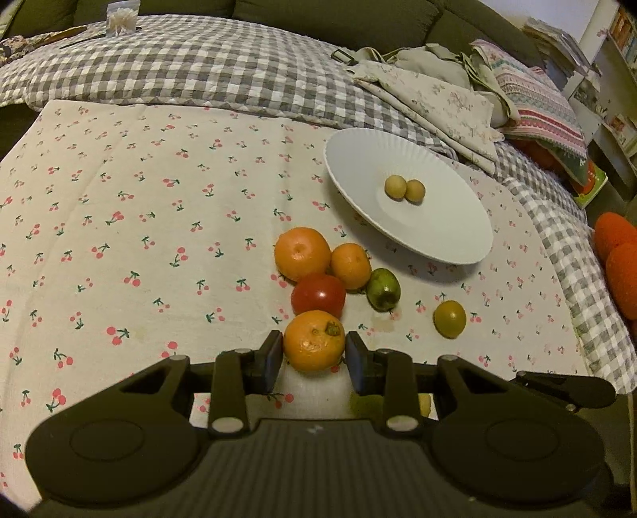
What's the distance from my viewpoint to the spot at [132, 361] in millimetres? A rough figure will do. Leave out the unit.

158

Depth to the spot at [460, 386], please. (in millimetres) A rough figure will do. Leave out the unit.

73

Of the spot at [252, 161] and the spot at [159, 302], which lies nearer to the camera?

spot at [159, 302]

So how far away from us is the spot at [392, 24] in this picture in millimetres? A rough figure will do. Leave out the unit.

630

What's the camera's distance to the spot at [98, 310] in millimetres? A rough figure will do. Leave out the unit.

167

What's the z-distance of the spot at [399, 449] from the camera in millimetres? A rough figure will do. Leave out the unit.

52

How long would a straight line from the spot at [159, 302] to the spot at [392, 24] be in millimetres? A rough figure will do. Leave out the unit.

926

